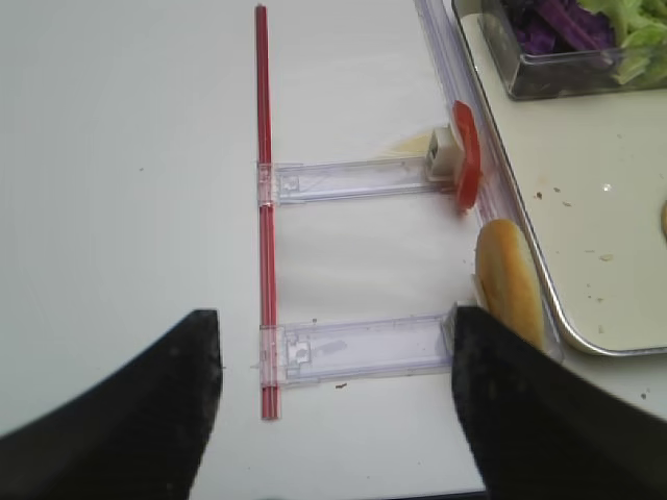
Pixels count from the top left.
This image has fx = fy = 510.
The estimated depth of the spot at (x=340, y=276) from the camera is 36.1 centimeters.
The spot at (x=58, y=148) has a depth from the camera of 42.9 centimeters.
Looking at the spot at (x=509, y=284) and the spot at (x=577, y=345), what sits nearer the lens is the spot at (x=509, y=284).
Of the two, the spot at (x=340, y=99) and the spot at (x=247, y=266), the farther is the spot at (x=340, y=99).
In this image, the depth of the spot at (x=299, y=54) is roughly 48.5 centimeters.
Between the spot at (x=340, y=276) and the spot at (x=509, y=284), the distance is 13.3 centimeters.
